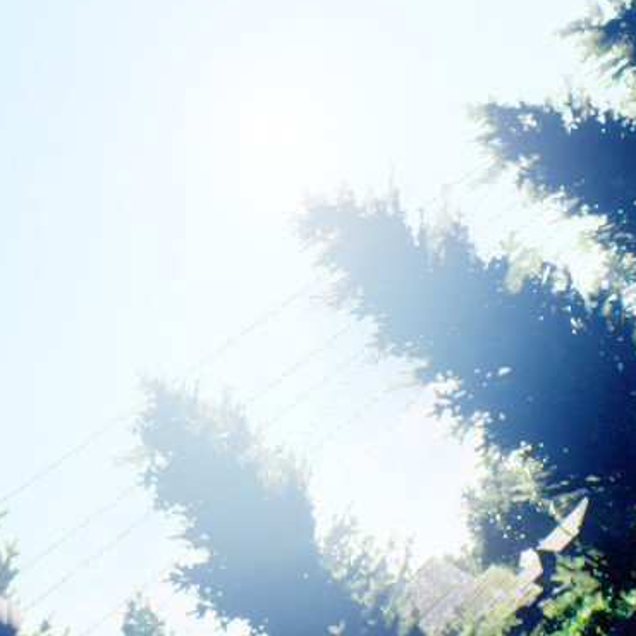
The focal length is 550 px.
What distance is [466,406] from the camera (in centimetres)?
1056

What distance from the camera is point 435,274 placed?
10379 mm

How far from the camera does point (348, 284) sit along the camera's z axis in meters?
12.1

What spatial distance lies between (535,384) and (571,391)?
2.10 ft

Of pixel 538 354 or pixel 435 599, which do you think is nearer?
pixel 538 354

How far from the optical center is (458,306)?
36.2ft

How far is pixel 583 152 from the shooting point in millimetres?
13219

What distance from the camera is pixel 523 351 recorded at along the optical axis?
377 inches

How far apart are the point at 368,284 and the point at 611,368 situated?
438 cm

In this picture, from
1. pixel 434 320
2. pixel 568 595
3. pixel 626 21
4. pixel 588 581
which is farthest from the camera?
pixel 568 595

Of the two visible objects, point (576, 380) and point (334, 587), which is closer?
point (334, 587)

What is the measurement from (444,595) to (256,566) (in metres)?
25.0

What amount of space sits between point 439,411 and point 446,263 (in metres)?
3.17

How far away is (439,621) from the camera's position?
91.6ft

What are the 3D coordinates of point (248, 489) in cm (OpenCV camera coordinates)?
(-120, 282, 909)

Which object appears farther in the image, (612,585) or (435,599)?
(435,599)

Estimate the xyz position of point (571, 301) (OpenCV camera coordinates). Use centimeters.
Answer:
(409, -29, 980)

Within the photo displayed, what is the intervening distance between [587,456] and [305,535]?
451 centimetres

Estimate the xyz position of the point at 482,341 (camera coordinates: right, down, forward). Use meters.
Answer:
(2.92, 0.41, 10.65)

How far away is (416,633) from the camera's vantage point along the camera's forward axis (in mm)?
7470

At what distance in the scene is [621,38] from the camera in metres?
16.1

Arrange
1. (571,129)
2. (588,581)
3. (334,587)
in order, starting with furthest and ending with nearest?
(571,129) > (588,581) > (334,587)

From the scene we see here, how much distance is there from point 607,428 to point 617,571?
200 cm
